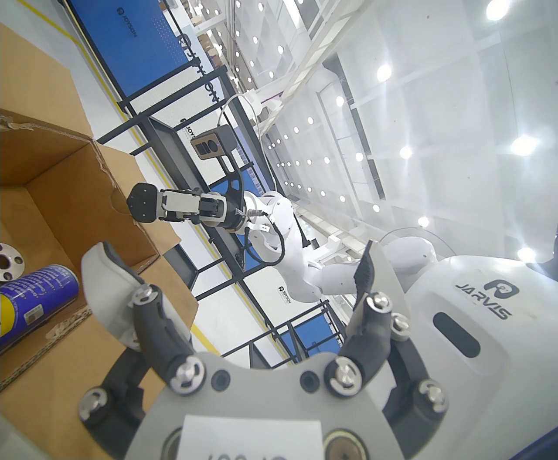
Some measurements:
Looking through the camera, pixel (x=273, y=30) is about 4.3 meters away.
The estimated depth of pixel (x=311, y=323) from the camera is 3.6 meters.
The range offset of pixel (x=223, y=188) beyond pixel (x=474, y=276) is 2.7 meters.
The distance from the camera to pixel (x=273, y=89) is 5.0 meters.
Taking depth into account, pixel (x=474, y=276) and pixel (x=223, y=188) are 3.0 meters apart.
Ranking pixel (x=402, y=150) and pixel (x=137, y=72) by depth, the farther comes out as pixel (x=402, y=150).
distance from pixel (x=402, y=150) to pixel (x=273, y=30) is roughly 3.8 meters
